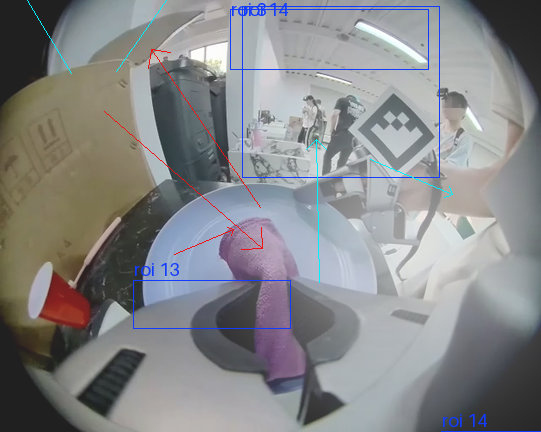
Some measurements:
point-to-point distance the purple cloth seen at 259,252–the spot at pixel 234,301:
4.2 centimeters
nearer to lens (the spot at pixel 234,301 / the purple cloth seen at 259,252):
the spot at pixel 234,301
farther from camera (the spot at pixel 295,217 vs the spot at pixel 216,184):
the spot at pixel 216,184
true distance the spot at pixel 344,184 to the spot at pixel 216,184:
26.3 centimeters
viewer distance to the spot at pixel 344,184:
13.7 centimeters
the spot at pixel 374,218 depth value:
12.9 centimeters
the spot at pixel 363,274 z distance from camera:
12.8 centimeters
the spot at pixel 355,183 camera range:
12.8 centimeters
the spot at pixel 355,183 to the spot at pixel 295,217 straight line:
10.5 centimeters
